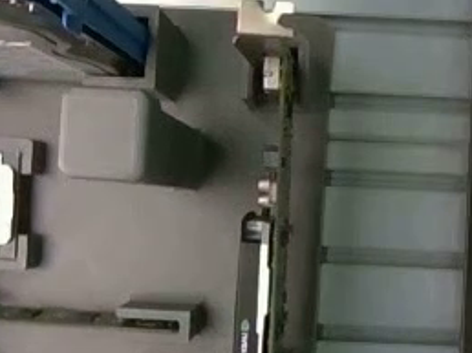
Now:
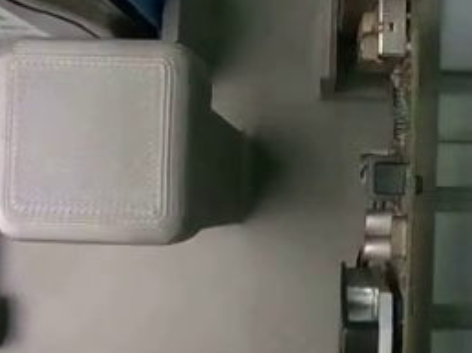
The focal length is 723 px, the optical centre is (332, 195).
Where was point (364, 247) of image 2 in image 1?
[259, 200]
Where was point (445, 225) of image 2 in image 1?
[331, 195]
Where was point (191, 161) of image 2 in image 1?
[147, 144]
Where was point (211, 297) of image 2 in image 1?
[175, 237]
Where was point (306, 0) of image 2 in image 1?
hidden
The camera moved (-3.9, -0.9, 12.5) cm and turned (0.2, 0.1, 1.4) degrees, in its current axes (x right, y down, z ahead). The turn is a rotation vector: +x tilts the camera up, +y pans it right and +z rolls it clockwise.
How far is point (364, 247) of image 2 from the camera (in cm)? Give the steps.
Match in image 1: (259, 200)
Lens distortion: small
Without the rotation = (259, 200) rotated by (-0.2, -0.1, -1.4) degrees = (258, 204)
Shift in x = 258 − 364 = -106 px
Pixels from centre = 258 − 332 = -74 px
Depth = (focal length × move right − pixels from centre × move ahead) ÷ shift = (723 × (-3.9) − (-74) × 12.5) ÷ (-106) = (-2819.7 − (-925)) ÷ (-106) = -1894.7 ÷ (-106) = 17.9 cm
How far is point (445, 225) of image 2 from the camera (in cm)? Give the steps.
Match in image 1: (331, 195)
Lens distortion: small
Without the rotation = (331, 195) rotated by (-0.2, -0.1, -1.4) degrees = (330, 198)
Shift in x = 330 − 445 = -115 px
Pixels from centre = 330 − 332 = -2 px
Depth = (focal length × move right − pixels from centre × move ahead) ÷ shift = (723 × (-3.9) − (-2) × 12.5) ÷ (-115) = (-2819.7 − (-25)) ÷ (-115) = -2794.7 ÷ (-115) = 24.3 cm
